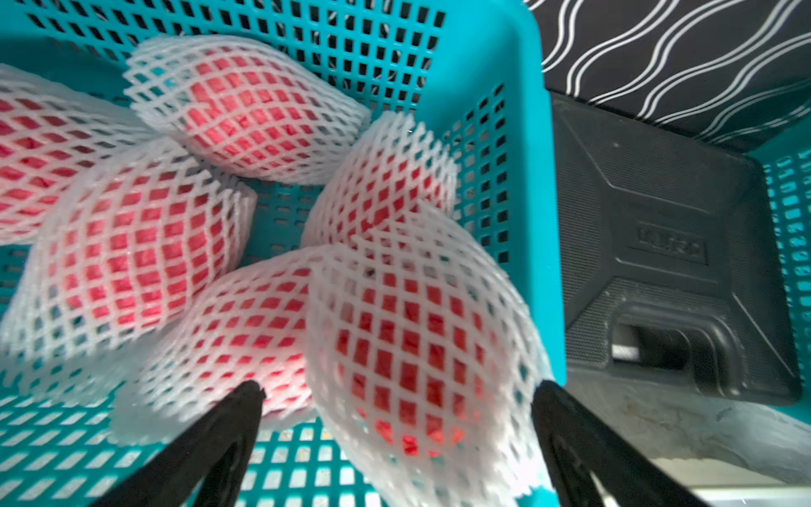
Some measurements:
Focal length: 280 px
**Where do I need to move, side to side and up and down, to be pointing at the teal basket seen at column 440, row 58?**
2.6 cm to the right, 10.3 cm up

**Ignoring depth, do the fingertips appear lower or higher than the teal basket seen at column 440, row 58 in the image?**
lower

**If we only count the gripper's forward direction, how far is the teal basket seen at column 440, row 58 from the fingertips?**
14.7 cm

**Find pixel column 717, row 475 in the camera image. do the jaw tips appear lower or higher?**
higher

